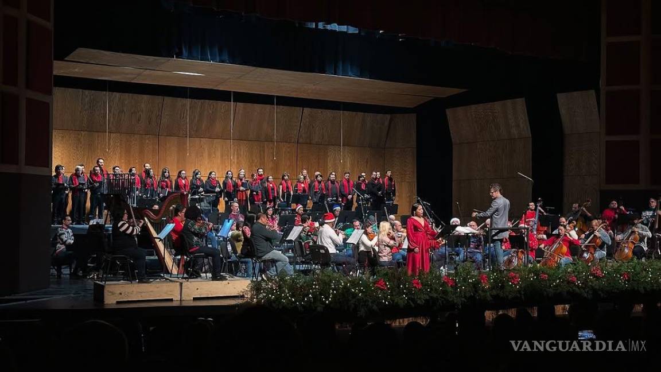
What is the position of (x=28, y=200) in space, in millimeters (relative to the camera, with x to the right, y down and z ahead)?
(-3582, 167, 8445)

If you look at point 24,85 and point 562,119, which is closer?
point 24,85

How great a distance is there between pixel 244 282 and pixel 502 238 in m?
4.20

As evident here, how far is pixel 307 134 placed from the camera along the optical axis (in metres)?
22.5

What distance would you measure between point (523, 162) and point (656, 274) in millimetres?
10257

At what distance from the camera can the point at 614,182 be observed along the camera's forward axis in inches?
455

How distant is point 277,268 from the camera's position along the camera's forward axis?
10914 mm

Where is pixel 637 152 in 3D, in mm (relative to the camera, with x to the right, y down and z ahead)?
(4896, -526, 11328)

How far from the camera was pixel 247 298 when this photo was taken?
7867mm

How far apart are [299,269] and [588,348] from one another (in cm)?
981

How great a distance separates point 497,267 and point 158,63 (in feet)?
32.1

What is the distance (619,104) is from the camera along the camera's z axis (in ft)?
37.5

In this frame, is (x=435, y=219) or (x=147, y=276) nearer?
(x=147, y=276)

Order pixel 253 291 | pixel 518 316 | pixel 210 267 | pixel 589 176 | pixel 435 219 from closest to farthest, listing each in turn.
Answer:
1. pixel 518 316
2. pixel 253 291
3. pixel 210 267
4. pixel 589 176
5. pixel 435 219

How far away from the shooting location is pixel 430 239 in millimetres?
10453

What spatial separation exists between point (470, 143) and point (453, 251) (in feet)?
30.2

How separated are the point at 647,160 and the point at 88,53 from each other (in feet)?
35.0

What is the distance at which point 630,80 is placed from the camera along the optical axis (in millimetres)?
11367

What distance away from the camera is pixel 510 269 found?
8539 mm

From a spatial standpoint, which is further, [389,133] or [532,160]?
[389,133]

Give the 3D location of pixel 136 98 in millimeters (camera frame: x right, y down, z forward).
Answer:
(-5380, -2431, 19750)

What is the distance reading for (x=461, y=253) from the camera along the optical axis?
12.7 m

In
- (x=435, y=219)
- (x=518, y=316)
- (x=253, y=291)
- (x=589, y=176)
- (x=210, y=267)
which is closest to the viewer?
(x=518, y=316)
